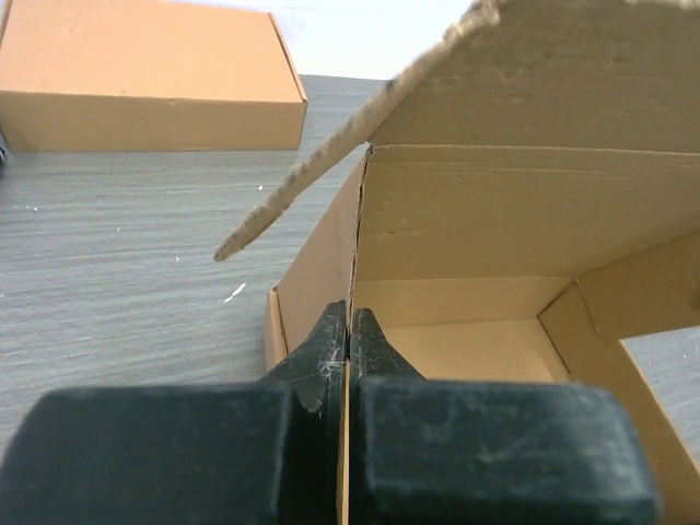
Question: What is the Euclidean distance between the spot at x=403, y=219 and the spot at x=20, y=409?
(A) 11.6 centimeters
(B) 2.5 centimeters
(C) 25.4 centimeters
(D) 5.3 centimeters
Answer: C

Question: Looking at this photo, what's the depth of the spot at x=403, y=219?
(A) 9.3 centimeters
(B) 20.1 centimeters
(C) 43.5 centimeters
Answer: B

Question: Is the gap between the camera and the spot at x=24, y=106 smaller than 90 centimeters?
(A) Yes
(B) No
Answer: A

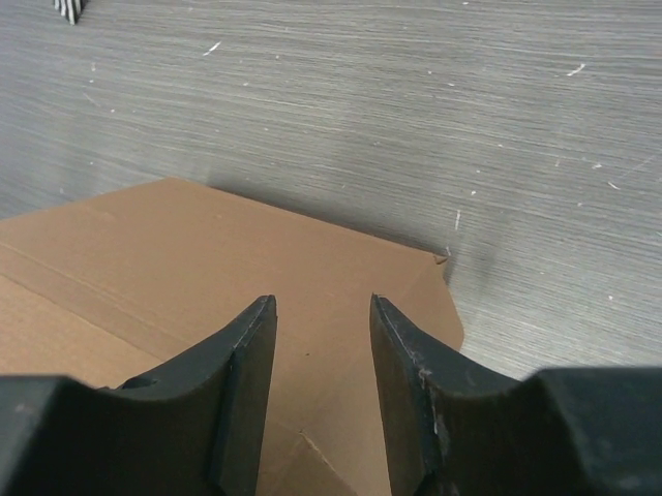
Question: What is the Euclidean distance between the spot at x=572, y=311 and the spot at x=530, y=271?
(A) 0.9 centimeters
(B) 8.8 centimeters
(C) 2.0 centimeters
(D) 4.2 centimeters
Answer: D

Question: Looking at this photo, what's the depth of the spot at x=521, y=90?
(A) 65.3 centimeters
(B) 7.0 centimeters
(C) 14.7 centimeters
(D) 31.0 centimeters
Answer: D

Question: Is the gap between the camera and the spot at x=208, y=316 smaller than 10 centimeters?
(A) No
(B) Yes
Answer: A

